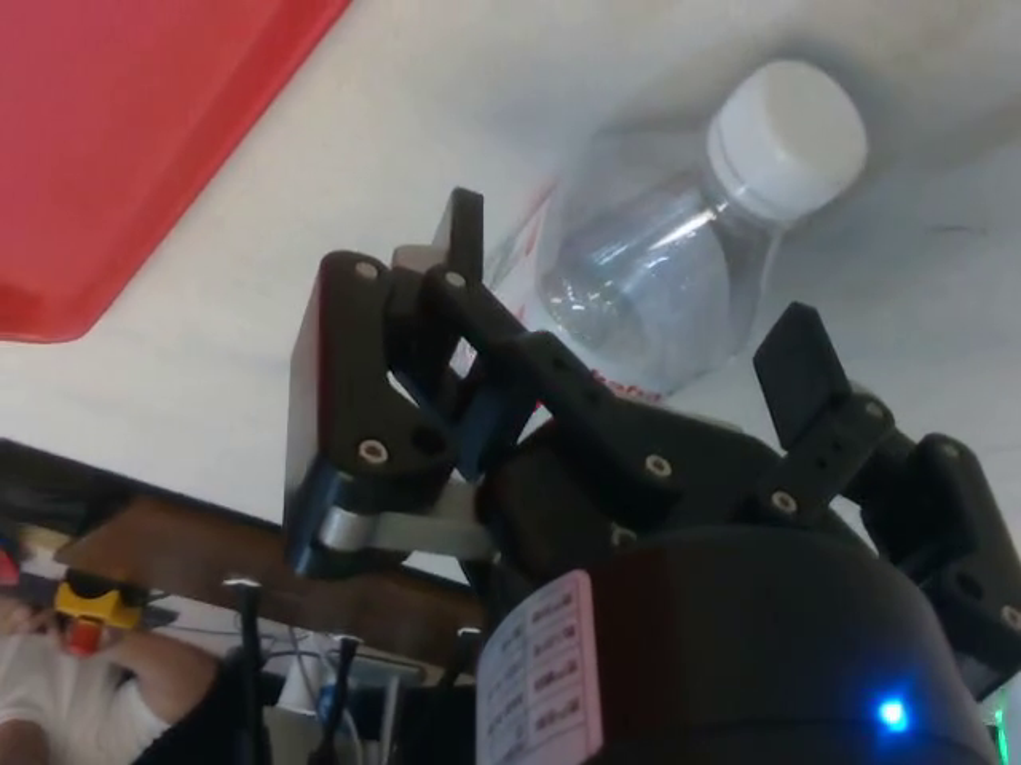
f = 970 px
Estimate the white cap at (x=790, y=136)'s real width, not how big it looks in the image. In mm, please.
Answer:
Approximately 34 mm
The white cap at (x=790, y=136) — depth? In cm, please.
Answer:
Approximately 20.5 cm
